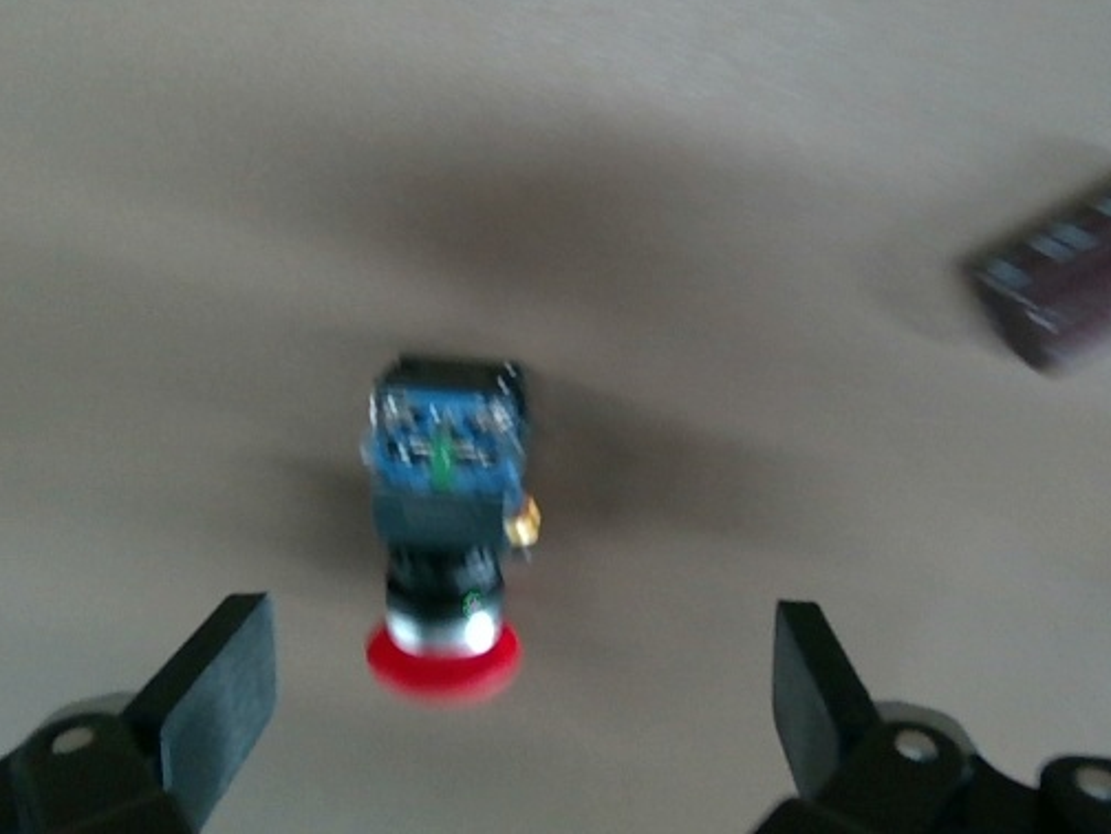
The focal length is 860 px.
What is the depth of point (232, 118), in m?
0.206
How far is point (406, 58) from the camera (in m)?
0.202
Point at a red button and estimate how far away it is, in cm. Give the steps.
Pixel: (446, 676)
Edges: (369, 665), (519, 665)
Size in the image = 519 - 369 = 150 px
Actual size: about 3.7 cm
Depth = focal length * actual size / size in the image = 860 * 3.7 / 150 = 21.2 cm
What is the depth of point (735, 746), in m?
0.244
